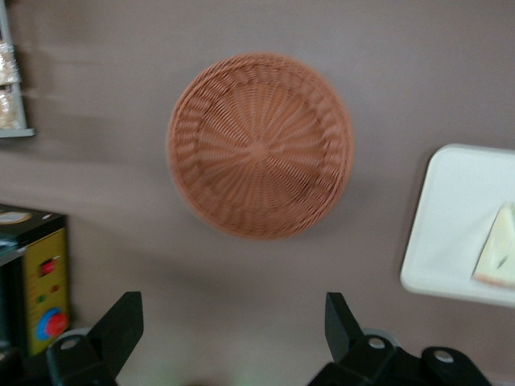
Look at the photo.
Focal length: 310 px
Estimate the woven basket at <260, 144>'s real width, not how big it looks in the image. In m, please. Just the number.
0.289
